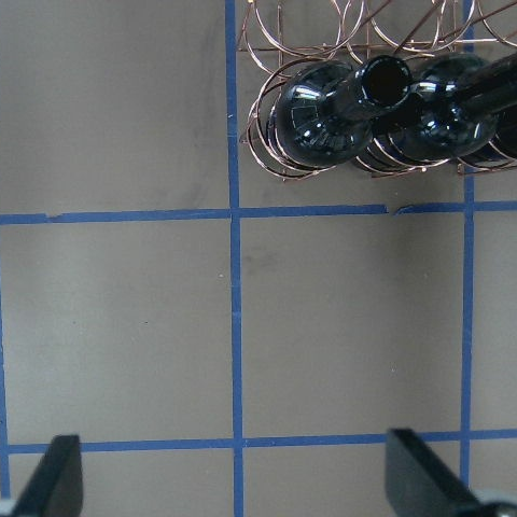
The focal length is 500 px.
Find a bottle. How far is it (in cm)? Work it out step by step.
Position in the image: (325, 108)
Edges: (297, 74), (372, 134)
Size in the image = √((372 − 297)² + (134 − 74)²) = 96 px
Physical size ≈ 6.5 cm
Depth = focal length × physical size ÷ size in the image = 500 × 6.5 ÷ 96 = 33.9 cm
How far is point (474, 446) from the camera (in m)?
0.523
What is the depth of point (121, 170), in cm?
50.0
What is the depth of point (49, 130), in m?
0.496
